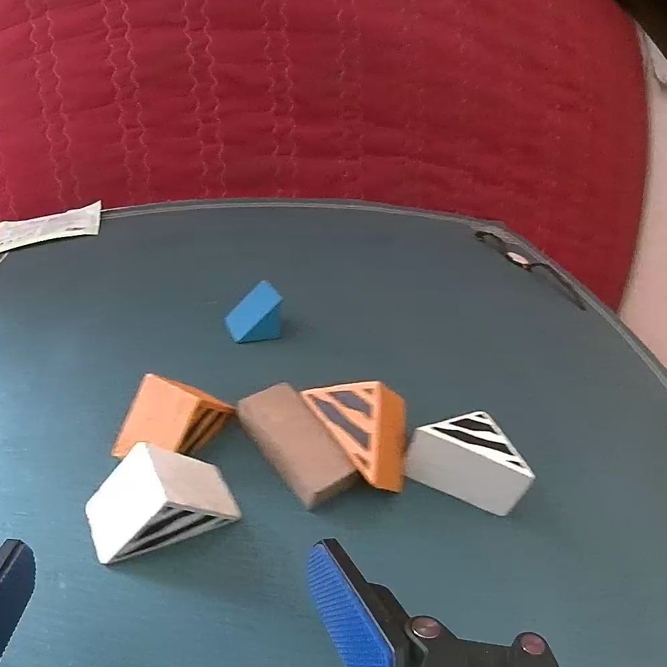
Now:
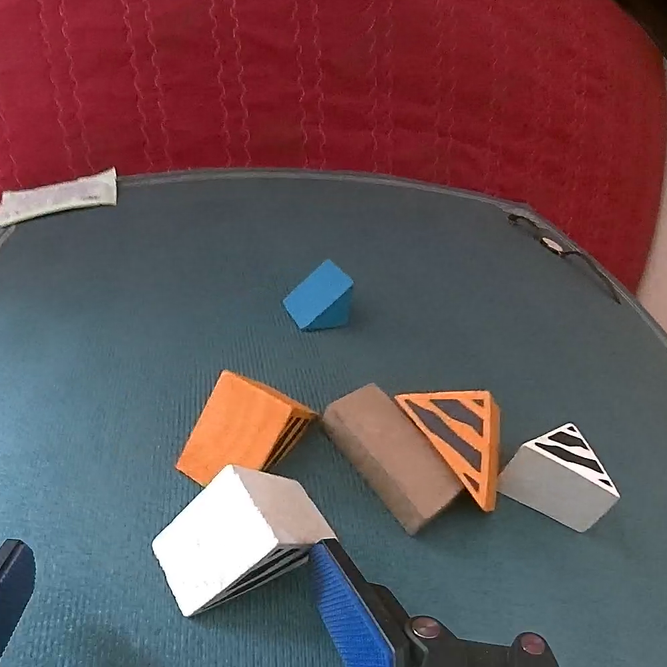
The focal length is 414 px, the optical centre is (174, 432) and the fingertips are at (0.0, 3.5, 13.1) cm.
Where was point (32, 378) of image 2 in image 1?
[6, 382]
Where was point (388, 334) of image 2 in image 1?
[318, 343]
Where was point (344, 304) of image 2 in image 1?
[274, 318]
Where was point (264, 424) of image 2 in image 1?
[178, 414]
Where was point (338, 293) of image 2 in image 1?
[268, 308]
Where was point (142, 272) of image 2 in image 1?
[109, 295]
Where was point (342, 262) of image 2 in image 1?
[280, 282]
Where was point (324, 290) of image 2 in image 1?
[257, 307]
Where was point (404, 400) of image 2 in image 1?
[307, 395]
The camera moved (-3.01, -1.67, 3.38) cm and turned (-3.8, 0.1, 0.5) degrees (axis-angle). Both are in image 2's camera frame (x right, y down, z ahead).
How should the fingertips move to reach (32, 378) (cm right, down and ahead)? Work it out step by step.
Match in image 1: (6, 382)
Lens distortion: too large to triangulate
Depth ≈ 20.2 cm
Right of the camera ≈ -7.3 cm
Down from the camera ≈ -2.8 cm
From the fingertips = (right, down, depth) - fingertips = (-7.3, -2.8, 20.2) - (0.0, 3.5, 13.1) = (-7.3, -6.3, 7.1) cm
If I closed now, would that point be between the fingertips? no
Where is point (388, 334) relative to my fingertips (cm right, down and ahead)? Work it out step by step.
Match in image 1: (318, 343)
Lens distortion: too large to triangulate
Depth ≈ 20.0 cm
Right of the camera ≈ 11.7 cm
Down from the camera ≈ -5.4 cm
From the fingertips = (right, down, depth) - fingertips = (11.7, -5.4, 20.0) - (0.0, 3.5, 13.1) = (11.7, -8.9, 6.9) cm
If I closed now, would that point be between the fingertips? no
